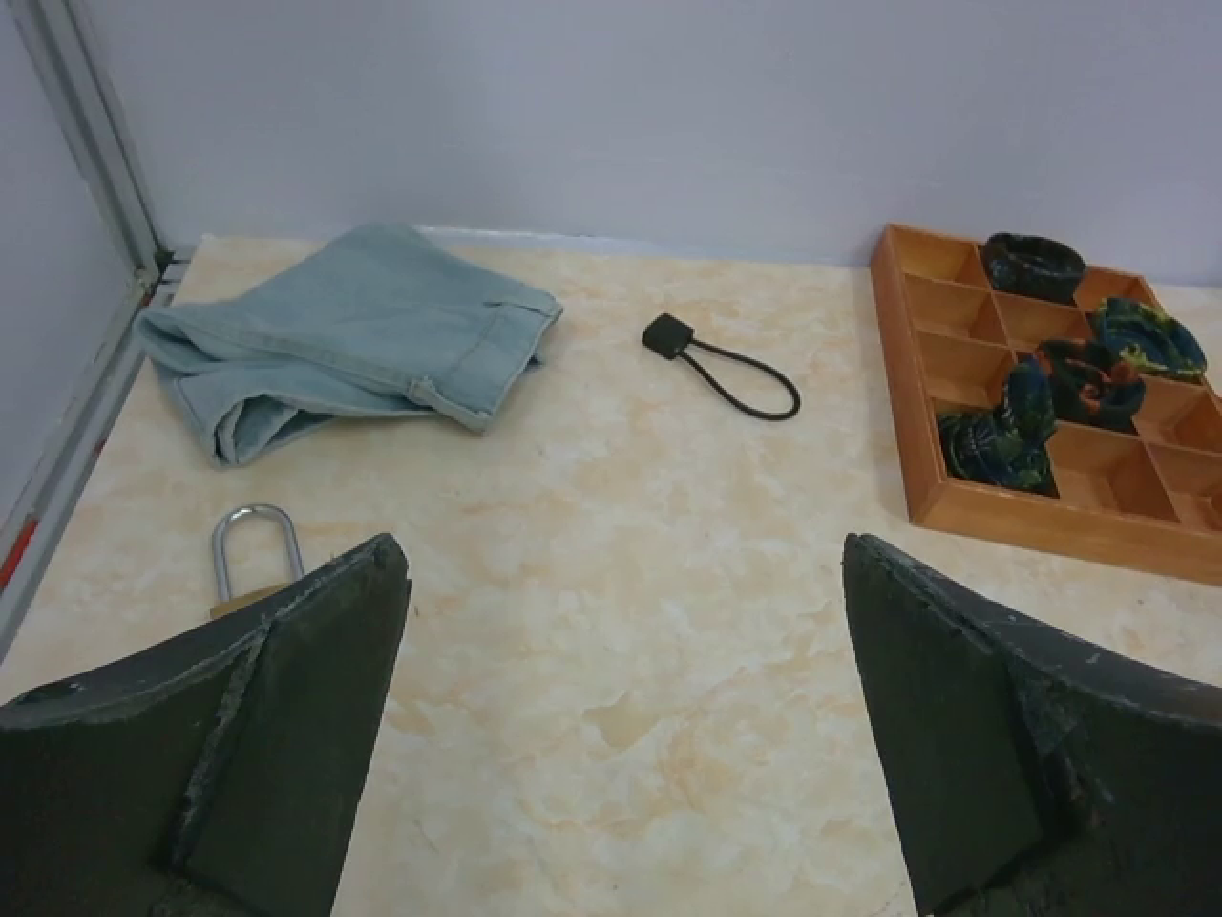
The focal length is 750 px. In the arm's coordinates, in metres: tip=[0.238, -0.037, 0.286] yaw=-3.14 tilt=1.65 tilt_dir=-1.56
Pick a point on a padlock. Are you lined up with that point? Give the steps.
Padlock: at (270, 511)
Spot straight below the gripper: (554, 913)
Gap right in the image ≈ -0.194 m
Gap up in the image ≈ 0.210 m
Image right, in the arm's axes = (cos(yaw), sin(yaw)) = (cos(-3.14), sin(-3.14)) = (-1.000, -0.002)
Image up, in the arm's axes = (-sin(yaw), cos(yaw)) = (0.002, -1.000)
Move = gap right * image right + gap up * image up = -0.194 * (-1.000, -0.002) + 0.210 * (0.002, -1.000) = (0.194, -0.210) m
New position = tip + move = (0.238, -0.037) + (0.194, -0.210) = (0.432, -0.247) m
Length of the move = sqrt(0.194^2 + (-0.210)^2) = 0.286 m
Lined up (within 0.02 m)? 0.286 >= 0.02, so no
